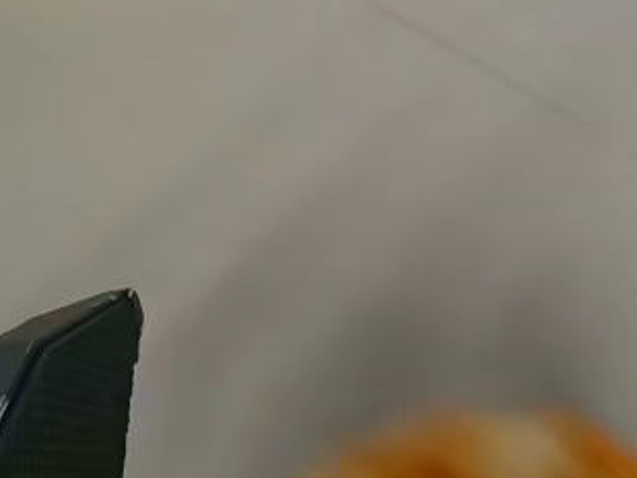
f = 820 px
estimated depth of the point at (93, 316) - 0.09 meters
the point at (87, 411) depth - 0.09 meters
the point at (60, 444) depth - 0.08 meters
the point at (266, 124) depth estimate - 0.18 meters
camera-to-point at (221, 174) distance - 0.17 meters
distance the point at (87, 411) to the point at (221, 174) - 0.09 meters
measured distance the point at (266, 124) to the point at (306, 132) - 0.01 meters
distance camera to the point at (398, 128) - 0.18 meters
